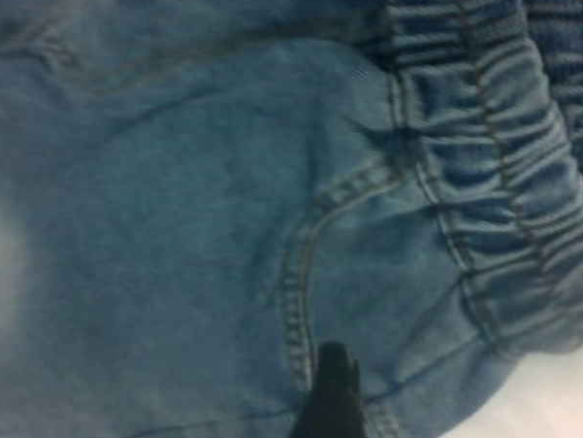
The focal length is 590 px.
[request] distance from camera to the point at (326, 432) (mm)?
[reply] 91 millimeters
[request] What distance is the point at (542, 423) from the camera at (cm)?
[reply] 22.3 centimeters
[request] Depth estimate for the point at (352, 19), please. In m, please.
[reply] 0.212 meters
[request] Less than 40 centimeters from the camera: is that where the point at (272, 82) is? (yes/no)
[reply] yes
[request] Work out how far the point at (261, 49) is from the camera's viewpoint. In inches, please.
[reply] 8.9 inches
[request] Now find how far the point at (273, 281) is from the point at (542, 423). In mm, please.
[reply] 115 millimeters
